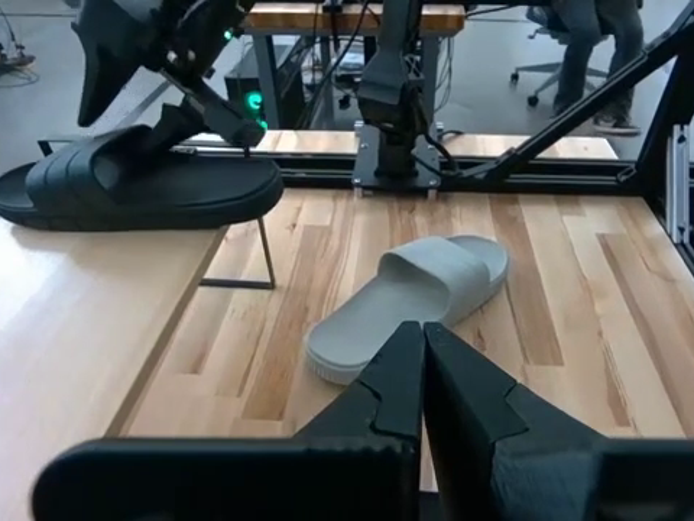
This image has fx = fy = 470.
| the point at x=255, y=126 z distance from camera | 41.9 cm |
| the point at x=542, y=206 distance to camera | 65.9 cm |
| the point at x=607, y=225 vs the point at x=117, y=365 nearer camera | the point at x=117, y=365 |
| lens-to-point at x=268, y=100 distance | 189.5 cm |
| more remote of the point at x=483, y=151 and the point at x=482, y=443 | the point at x=483, y=151 |
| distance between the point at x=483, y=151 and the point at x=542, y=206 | 15.1 cm |
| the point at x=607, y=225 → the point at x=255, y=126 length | 48.9 cm |
